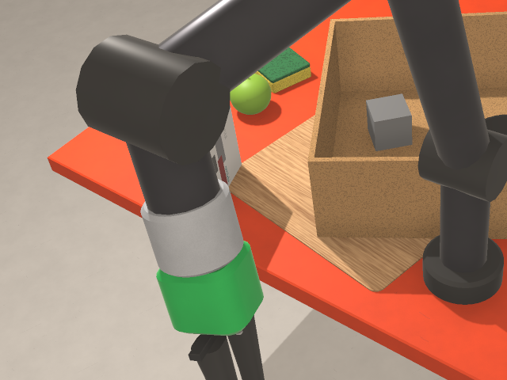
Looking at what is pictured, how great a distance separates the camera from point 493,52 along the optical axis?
1133 mm

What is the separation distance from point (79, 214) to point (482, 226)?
60.17 inches

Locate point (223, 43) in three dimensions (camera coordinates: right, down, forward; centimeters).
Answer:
(-1.8, -8.9, 50.8)

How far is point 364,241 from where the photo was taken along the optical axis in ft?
3.248

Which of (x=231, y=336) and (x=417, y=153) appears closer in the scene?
(x=231, y=336)

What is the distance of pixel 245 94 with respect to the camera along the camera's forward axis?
1173mm

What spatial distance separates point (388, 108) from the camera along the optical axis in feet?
3.576

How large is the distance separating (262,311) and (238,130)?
776 mm

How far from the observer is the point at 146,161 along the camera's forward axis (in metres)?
0.519

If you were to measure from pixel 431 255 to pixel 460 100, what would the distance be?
264mm

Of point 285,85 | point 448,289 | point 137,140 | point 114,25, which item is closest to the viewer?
point 137,140

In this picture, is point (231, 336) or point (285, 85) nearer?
point (231, 336)

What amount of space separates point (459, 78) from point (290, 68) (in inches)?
23.05

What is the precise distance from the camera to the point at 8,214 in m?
2.250

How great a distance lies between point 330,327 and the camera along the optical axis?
181.6 centimetres

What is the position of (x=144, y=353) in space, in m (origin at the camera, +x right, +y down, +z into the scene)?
(-0.239, 0.359, 1.834)

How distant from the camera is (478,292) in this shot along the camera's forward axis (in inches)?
34.83
